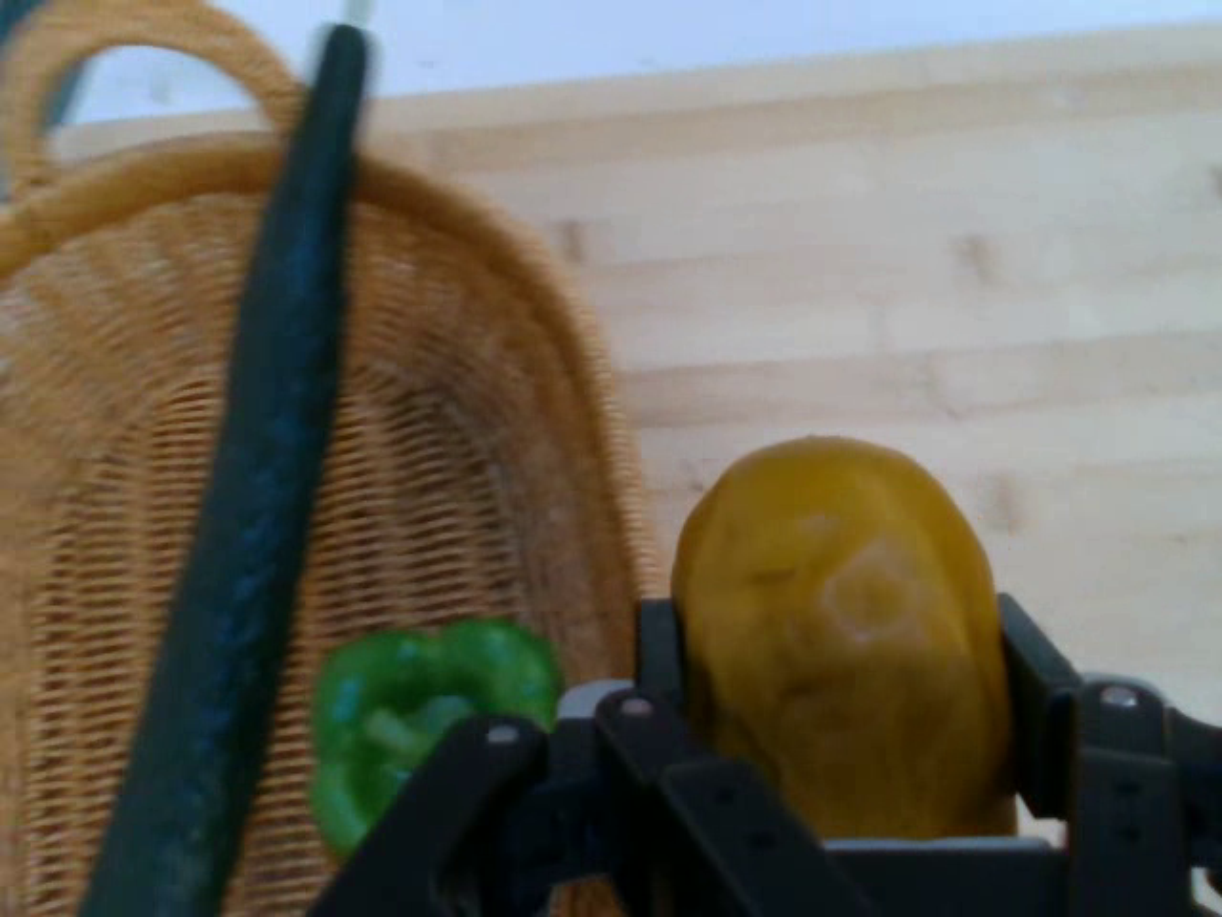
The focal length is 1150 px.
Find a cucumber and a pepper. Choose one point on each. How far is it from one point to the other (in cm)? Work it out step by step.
Cucumber: at (172, 841), depth ≈ 32.5 cm
Pepper: at (392, 692), depth ≈ 30.6 cm
Offset across the image ≈ 7.9 cm
Depth offset = 32.5 − 30.6 = 1.9 cm
Distance = √(offset across the image² + depth offset²) = √(7.9² + 1.9²) = 8.1 cm
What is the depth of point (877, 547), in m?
0.16
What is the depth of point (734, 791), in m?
0.11
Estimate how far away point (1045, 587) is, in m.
0.39
